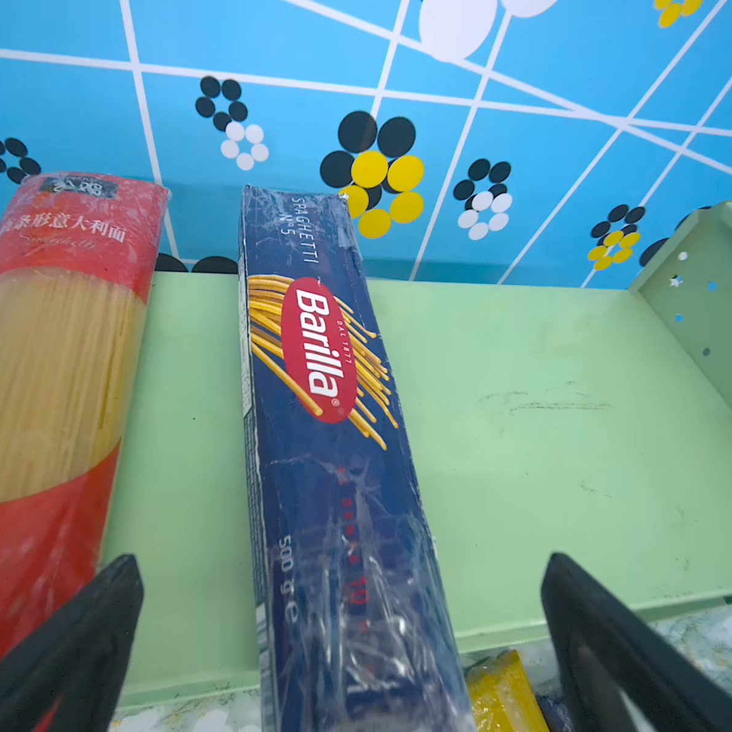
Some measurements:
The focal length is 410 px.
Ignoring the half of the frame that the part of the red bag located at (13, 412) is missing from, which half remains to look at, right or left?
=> left
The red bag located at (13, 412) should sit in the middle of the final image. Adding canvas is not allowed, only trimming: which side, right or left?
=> right
